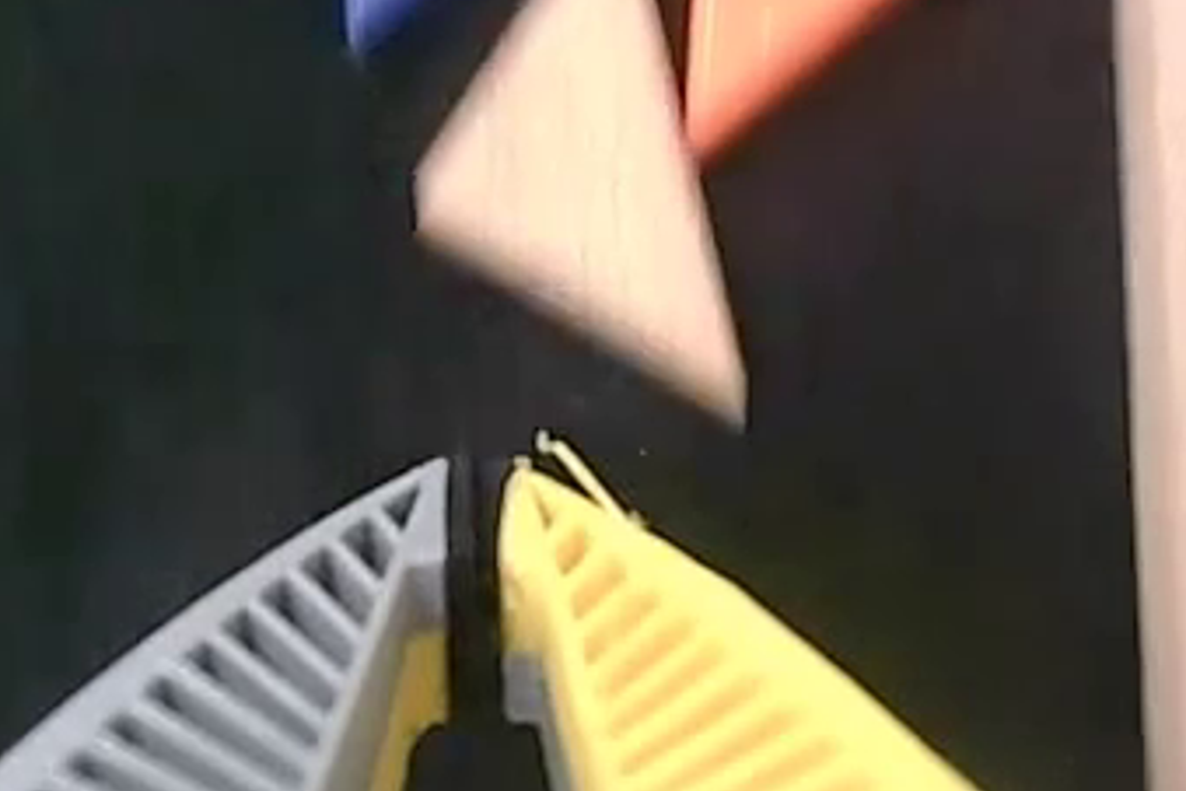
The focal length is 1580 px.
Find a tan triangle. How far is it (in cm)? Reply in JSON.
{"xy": [579, 166], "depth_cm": 15.2}
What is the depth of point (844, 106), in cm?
15.2
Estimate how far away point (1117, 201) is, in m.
0.150
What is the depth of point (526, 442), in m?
0.147
